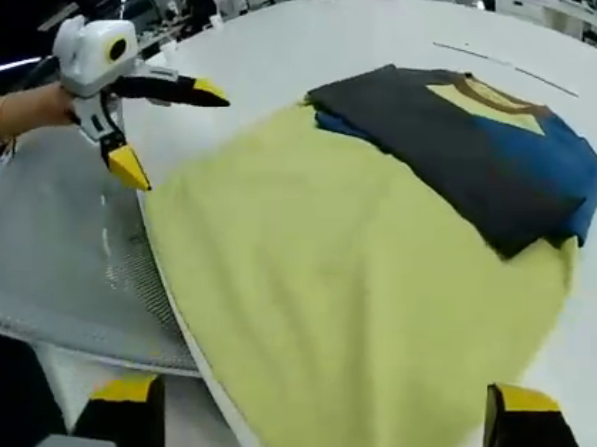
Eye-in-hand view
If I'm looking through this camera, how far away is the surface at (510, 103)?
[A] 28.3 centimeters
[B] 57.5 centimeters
[A] 28.3 centimeters
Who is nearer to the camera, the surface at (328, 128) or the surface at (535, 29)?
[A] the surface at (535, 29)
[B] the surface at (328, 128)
[B] the surface at (328, 128)
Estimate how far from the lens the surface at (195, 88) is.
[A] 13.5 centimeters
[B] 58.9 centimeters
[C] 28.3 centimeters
[C] 28.3 centimeters
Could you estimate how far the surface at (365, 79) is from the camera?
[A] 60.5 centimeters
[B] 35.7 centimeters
[B] 35.7 centimeters
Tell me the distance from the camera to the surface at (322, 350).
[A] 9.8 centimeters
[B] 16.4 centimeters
[B] 16.4 centimeters
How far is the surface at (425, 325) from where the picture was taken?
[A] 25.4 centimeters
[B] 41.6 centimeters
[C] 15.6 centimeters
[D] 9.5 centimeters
[C] 15.6 centimeters
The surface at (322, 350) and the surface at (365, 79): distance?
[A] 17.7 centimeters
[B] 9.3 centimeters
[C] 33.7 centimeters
[C] 33.7 centimeters
